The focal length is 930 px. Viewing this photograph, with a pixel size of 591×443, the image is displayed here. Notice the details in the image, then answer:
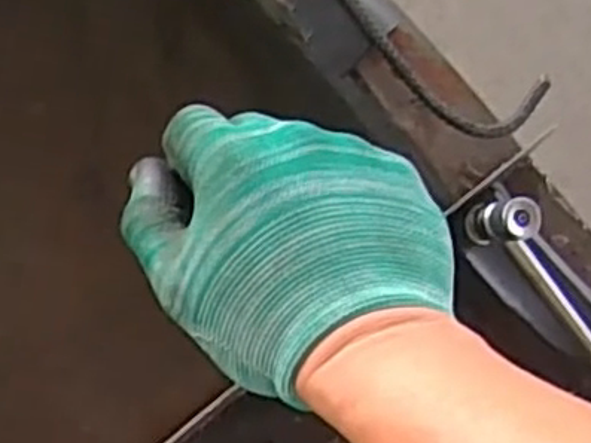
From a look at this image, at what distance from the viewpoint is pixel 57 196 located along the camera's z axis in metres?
0.613

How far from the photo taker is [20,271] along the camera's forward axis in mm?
611

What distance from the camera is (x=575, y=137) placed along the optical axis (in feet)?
4.437

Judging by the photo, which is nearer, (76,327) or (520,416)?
(520,416)

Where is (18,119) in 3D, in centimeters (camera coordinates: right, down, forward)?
(-18.5, -6.8, 60.8)

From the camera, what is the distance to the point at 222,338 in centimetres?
34.4

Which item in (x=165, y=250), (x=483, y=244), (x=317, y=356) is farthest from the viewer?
(x=483, y=244)

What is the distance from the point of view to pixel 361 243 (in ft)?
1.118

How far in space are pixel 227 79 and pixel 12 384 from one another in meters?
0.245

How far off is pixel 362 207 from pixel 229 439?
0.406 ft

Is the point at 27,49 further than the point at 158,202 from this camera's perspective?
Yes

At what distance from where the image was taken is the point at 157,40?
0.607m

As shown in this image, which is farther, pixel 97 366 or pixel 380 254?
pixel 97 366

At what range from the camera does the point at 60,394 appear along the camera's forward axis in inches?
23.76

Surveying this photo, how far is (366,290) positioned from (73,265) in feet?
1.085

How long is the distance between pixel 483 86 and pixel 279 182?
102.9cm

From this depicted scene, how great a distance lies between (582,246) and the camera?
43.7 cm

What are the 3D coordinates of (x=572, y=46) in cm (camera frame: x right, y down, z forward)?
(38.7, -24.6, 134.5)

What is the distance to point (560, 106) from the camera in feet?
4.452

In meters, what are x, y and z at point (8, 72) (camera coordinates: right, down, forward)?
(-0.192, -0.100, 0.605)

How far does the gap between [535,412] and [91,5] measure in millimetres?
436

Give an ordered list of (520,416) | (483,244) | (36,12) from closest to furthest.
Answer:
(520,416) → (483,244) → (36,12)

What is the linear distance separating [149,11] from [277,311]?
0.336 meters
